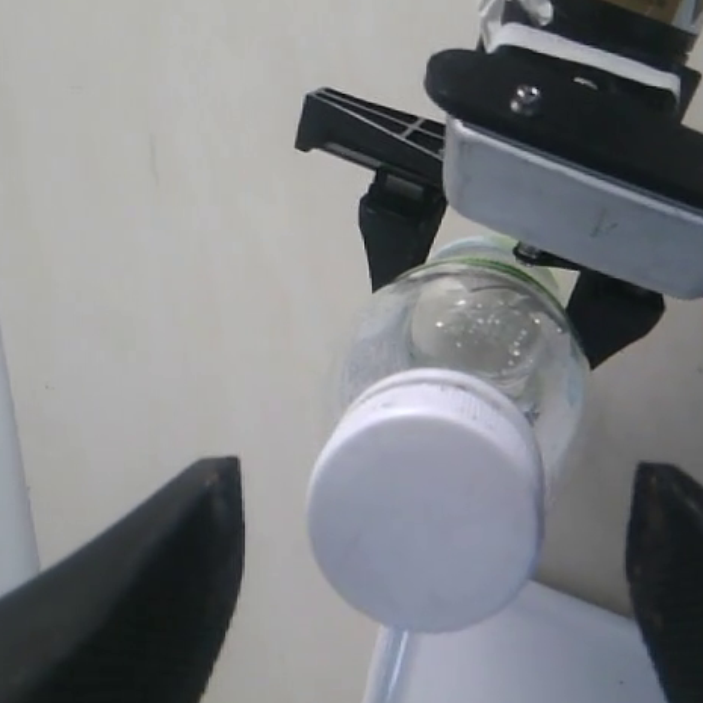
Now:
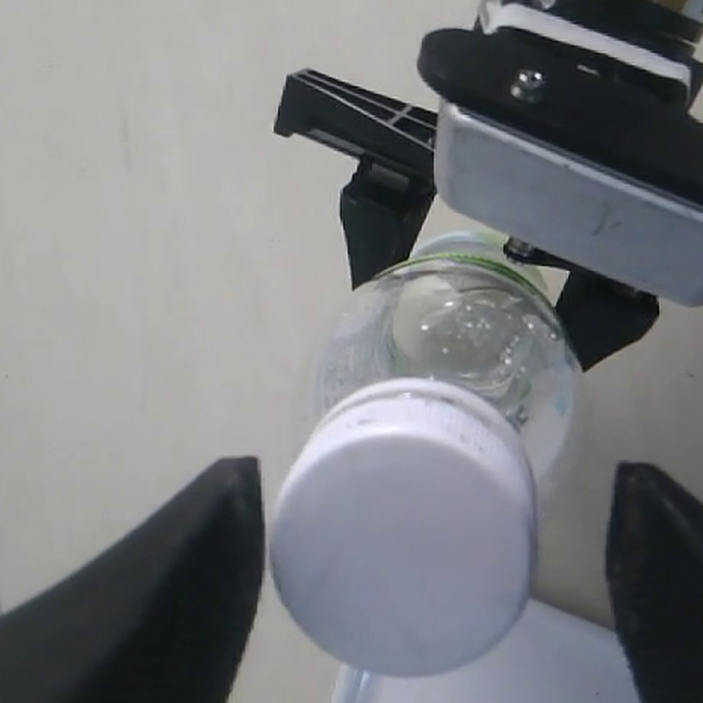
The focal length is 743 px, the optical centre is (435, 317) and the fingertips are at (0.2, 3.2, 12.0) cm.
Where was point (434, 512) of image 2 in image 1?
[451, 483]
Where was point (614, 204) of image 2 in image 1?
[610, 207]
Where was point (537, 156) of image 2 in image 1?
[537, 165]
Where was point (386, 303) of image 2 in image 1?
[405, 304]
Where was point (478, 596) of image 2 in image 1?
[490, 557]
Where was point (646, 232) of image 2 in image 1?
[641, 232]
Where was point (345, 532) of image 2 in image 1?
[373, 503]
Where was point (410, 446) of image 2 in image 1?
[427, 426]
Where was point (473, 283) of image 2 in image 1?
[485, 283]
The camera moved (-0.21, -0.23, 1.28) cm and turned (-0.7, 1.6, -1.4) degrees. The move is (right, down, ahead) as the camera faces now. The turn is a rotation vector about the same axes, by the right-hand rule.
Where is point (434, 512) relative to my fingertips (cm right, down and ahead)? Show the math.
In image 1: (451, 483)
Lens distortion: small
Without the rotation = (451, 483) rotated by (0.7, -1.6, 1.4) degrees = (426, 474)
Parallax in y = 474 − 512 = -38 px
Pixels from centre = 474 − 317 = 157 px
Depth = (focal length × move down − pixels from centre × move ahead) / parallax = (743 × (-0.23) − 157 × 1.28) / (-38) = (-170.89 − 200.96) / (-38) = -371.85 / (-38) = 9.8 cm
Right of the camera = (x − centre x) × depth / focal length = (434 − 435) × 9.8 / 743 = 0.0 cm
Down from the camera = (y − centre y) × depth / focal length = (512 − 317) × 9.8 / 743 = 2.6 cm
From the fingertips = (right, down, depth) − fingertips = (0.0, 2.6, 9.8) − (0.2, 3.2, 12.0) = (-0.2, -0.6, -2.2) cm
Would closing now pinch that exact spot? maybe
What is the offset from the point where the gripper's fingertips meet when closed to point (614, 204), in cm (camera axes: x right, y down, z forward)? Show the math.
In image 1: (610, 207)
Lens distortion: small
Without the rotation = (610, 207) rotated by (0.7, -1.6, 1.4) degrees = (591, 202)
Parallax in x = 591 − 614 = -23 px
Pixels from centre = 591 − 435 = 156 px
Depth = (focal length × move right − pixels from centre × move ahead) / parallax = (743 × (-0.21) − 156 × 1.28) / (-23) = (-156.03 − 199.68) / (-23) = -355.71 / (-23) = 15.5 cm
Right of the camera = (x − centre x) × depth / focal length = (614 − 435) × 15.5 / 743 = 3.7 cm
Down from the camera = (y − centre y) × depth / focal length = (204 − 317) × 15.5 / 743 = -2.4 cm
From the fingertips = (right, down, depth) − fingertips = (3.7, -2.4, 15.5) − (0.2, 3.2, 12.0) = (3.5, -5.6, 3.5) cm
Would closing now pinch that exact spot? no
